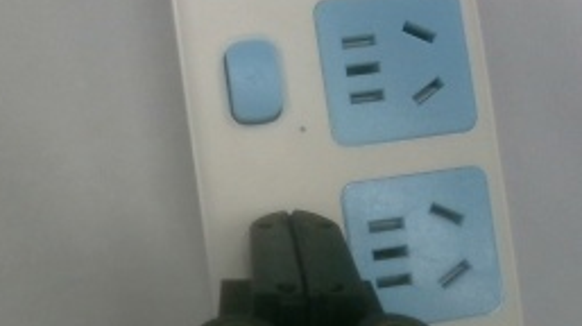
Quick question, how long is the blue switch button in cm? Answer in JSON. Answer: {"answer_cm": 1.9}
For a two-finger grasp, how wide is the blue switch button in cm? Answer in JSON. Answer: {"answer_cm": 1.2}
